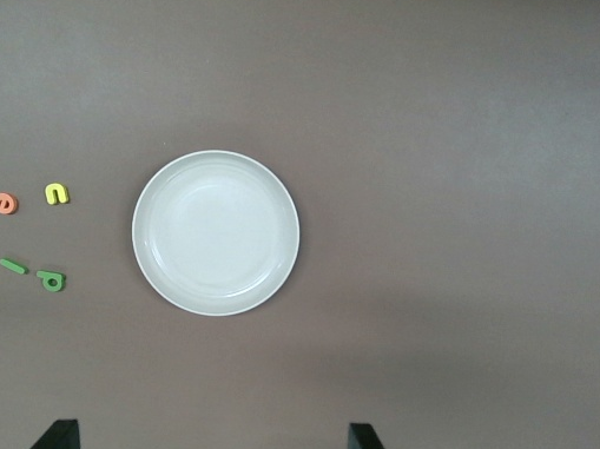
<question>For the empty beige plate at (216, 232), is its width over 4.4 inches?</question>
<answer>yes</answer>
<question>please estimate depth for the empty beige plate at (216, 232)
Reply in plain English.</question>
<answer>The empty beige plate at (216, 232) lies at roughly 22.1 inches from the camera.</answer>
